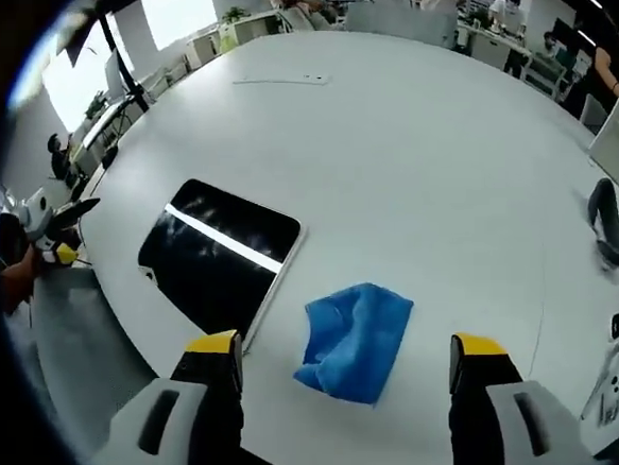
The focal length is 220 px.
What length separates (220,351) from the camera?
0.085 meters

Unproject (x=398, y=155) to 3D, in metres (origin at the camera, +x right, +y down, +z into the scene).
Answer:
(0.121, -0.108, 0.278)

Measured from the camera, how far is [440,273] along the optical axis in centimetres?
19.9

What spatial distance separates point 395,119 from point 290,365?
379mm

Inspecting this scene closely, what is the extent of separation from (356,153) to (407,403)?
306mm

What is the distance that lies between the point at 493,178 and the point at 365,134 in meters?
0.208

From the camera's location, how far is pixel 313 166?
0.946ft

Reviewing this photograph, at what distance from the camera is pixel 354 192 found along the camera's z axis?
0.848ft

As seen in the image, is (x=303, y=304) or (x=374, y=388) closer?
(x=374, y=388)

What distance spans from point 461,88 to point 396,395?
0.625 metres

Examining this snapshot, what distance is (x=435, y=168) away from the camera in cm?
26.0

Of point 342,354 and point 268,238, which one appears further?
point 268,238

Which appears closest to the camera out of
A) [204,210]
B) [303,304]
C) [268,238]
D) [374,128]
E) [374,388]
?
[374,388]

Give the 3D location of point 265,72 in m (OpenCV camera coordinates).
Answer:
(-0.136, -0.447, 0.503)

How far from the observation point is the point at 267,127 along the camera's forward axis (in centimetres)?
35.2

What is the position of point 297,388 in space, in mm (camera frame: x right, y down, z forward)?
(-15, 145, 173)

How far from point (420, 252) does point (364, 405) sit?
0.166m

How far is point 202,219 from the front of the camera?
274 mm

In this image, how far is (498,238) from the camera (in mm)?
201

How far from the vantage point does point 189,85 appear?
0.620 meters

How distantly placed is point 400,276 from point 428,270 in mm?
31

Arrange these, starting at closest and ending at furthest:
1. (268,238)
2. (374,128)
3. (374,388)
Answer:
(374,388), (268,238), (374,128)
